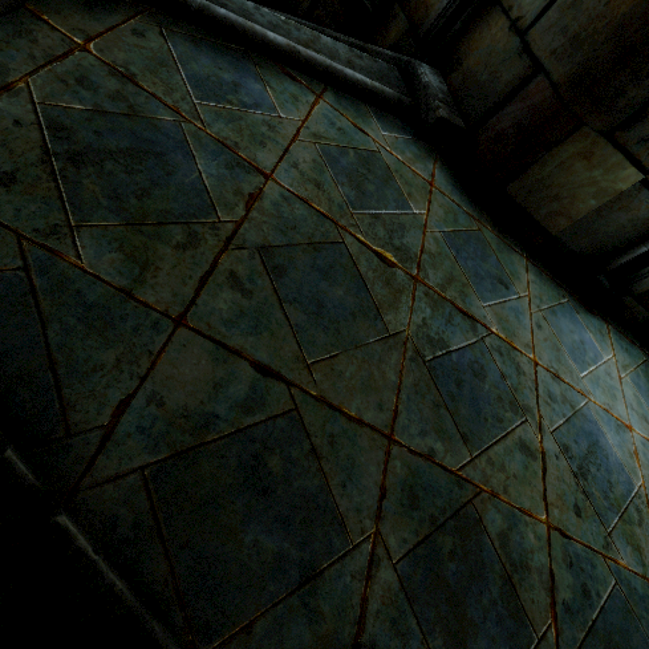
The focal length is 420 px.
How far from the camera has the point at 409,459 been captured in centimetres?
175

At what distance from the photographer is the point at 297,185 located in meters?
2.12

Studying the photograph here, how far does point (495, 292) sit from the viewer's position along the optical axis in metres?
2.69

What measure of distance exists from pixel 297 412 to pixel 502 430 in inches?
45.4

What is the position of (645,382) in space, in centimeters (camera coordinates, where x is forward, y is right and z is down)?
(329, 249, 44)

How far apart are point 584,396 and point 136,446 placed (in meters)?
2.64

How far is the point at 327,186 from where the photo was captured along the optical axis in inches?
88.4

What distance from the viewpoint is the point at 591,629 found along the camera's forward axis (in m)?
1.88

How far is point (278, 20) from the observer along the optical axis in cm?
263

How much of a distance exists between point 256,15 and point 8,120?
5.70 ft

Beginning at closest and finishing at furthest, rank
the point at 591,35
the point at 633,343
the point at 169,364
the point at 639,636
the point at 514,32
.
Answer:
the point at 169,364
the point at 639,636
the point at 591,35
the point at 514,32
the point at 633,343

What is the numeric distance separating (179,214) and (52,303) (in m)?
0.59

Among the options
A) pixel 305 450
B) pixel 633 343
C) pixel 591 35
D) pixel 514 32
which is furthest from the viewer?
pixel 633 343

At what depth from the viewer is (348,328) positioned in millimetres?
1883

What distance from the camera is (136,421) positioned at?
1273 millimetres

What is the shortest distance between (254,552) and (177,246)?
3.53ft

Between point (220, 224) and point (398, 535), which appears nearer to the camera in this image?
point (398, 535)

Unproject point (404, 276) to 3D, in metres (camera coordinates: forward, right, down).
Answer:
(2.26, 0.43, -0.26)

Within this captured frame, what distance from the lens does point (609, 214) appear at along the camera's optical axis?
2.82 meters

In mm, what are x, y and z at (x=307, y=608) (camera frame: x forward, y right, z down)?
(1307, -51, 842)

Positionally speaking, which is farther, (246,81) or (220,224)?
(246,81)

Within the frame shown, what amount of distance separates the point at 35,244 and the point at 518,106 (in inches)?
113

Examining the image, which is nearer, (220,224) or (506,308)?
(220,224)
